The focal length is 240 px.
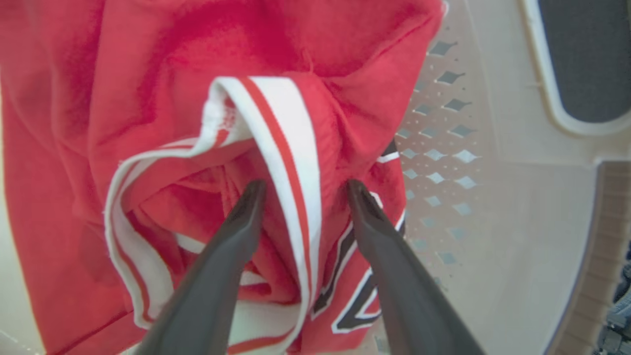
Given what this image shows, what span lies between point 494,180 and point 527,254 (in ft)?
0.10

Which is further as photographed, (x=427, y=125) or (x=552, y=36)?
(x=552, y=36)

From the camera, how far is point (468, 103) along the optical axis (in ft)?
0.32

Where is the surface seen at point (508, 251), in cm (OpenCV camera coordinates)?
(7.8, 3.3, 9.6)

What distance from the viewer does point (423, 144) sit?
0.12m

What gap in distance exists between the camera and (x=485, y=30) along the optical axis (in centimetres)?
7.9

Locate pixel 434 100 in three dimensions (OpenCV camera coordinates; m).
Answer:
(0.052, -0.031, 0.106)

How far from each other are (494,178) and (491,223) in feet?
0.06

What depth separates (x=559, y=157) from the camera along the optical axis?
80 mm

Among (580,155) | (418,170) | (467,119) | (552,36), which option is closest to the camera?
(580,155)

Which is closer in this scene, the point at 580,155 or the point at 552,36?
the point at 580,155

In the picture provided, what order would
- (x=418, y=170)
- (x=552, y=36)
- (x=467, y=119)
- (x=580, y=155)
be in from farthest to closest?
(x=552, y=36), (x=418, y=170), (x=467, y=119), (x=580, y=155)

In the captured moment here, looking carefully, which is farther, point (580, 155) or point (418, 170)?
point (418, 170)

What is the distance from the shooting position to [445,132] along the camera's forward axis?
4.29 inches

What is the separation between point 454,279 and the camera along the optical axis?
0.349ft

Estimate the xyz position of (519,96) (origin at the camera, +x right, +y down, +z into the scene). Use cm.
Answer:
(7.1, -2.6, 8.2)

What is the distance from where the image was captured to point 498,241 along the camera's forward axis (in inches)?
3.90

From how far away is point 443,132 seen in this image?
4.31 inches

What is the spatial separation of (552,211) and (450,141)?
0.148 feet

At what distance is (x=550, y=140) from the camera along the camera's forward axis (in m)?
0.08

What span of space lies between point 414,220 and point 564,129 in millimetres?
75

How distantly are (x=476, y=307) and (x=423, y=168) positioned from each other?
65 millimetres
